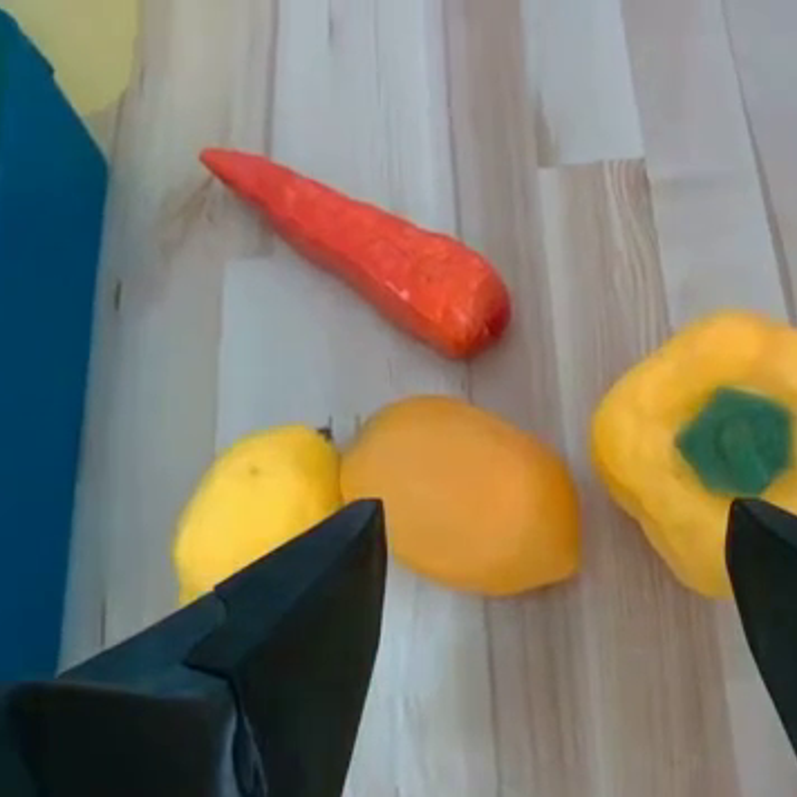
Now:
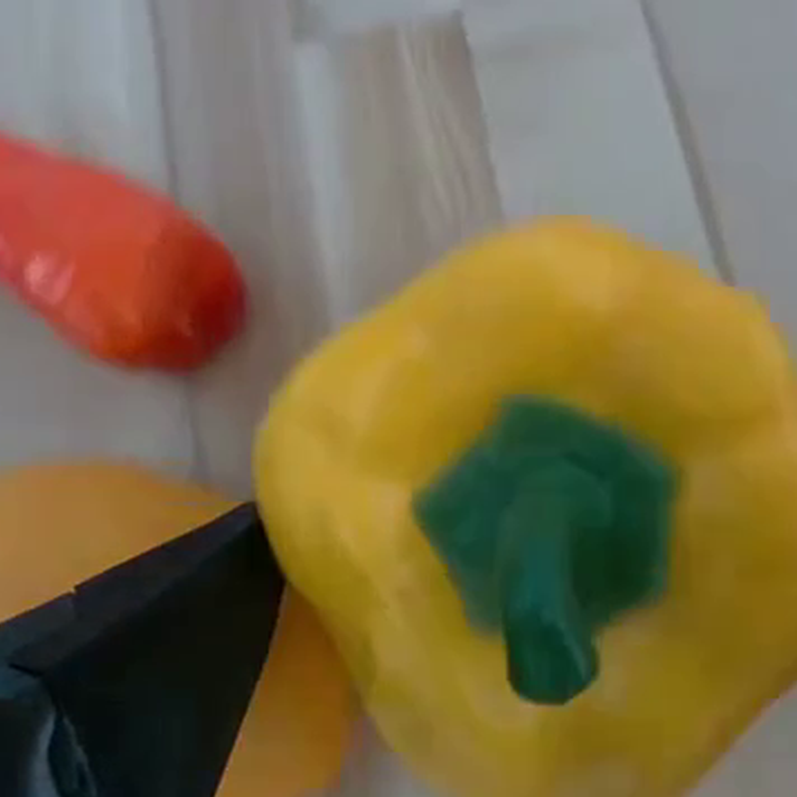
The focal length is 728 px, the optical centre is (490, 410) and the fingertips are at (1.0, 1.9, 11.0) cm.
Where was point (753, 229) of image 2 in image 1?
out of view
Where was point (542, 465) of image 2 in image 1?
[735, 417]
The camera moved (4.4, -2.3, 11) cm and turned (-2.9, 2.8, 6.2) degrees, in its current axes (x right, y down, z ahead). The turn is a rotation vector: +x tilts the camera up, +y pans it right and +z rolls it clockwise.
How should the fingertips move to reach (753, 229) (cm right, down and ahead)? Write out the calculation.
Same point in image 1: out of view, so can't triangulate
Depth by eye ≈ 16.3 cm
Right of the camera = (x − centre x) × depth / focal length = (753 − 490) × 16.3 / 728 = 5.9 cm
Down from the camera = (y − centre y) × depth / focal length = (229 − 410) × 16.3 / 728 = -4.1 cm
From the fingertips = (right, down, depth) − fingertips = (5.9, -4.1, 16.3) − (1.0, 1.9, 11.0) = (4.9, -6.0, 5.3) cm
Would closing now pinch that exact spot? no
